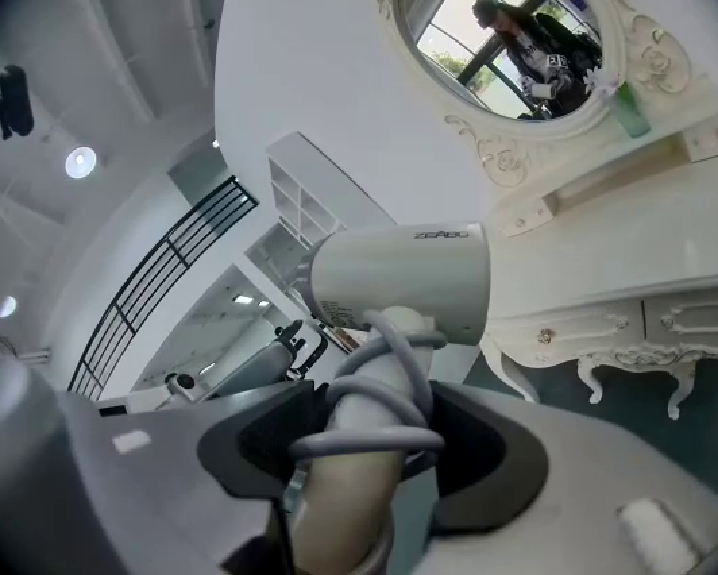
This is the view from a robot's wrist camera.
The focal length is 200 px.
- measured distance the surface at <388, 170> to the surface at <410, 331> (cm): 97.8
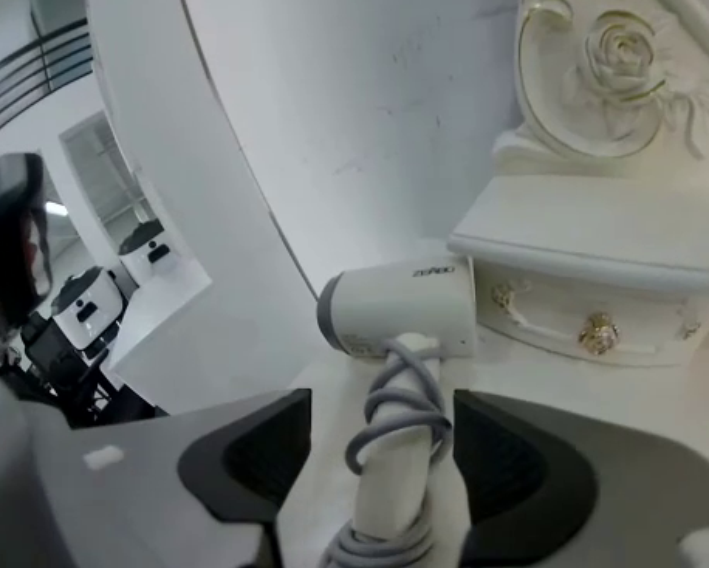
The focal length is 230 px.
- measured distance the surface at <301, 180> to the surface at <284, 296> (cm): 39.4
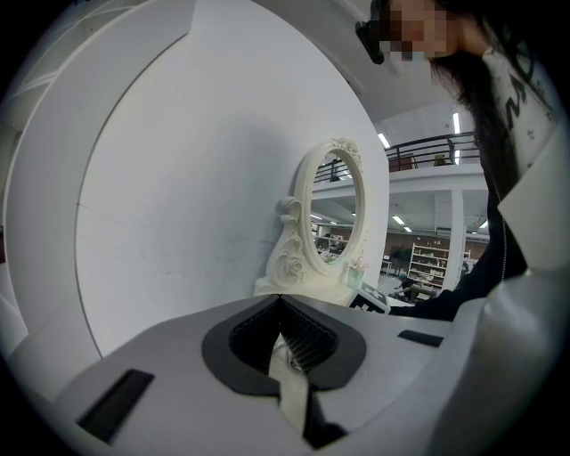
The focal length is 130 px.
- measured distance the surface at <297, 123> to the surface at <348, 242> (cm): 67.0
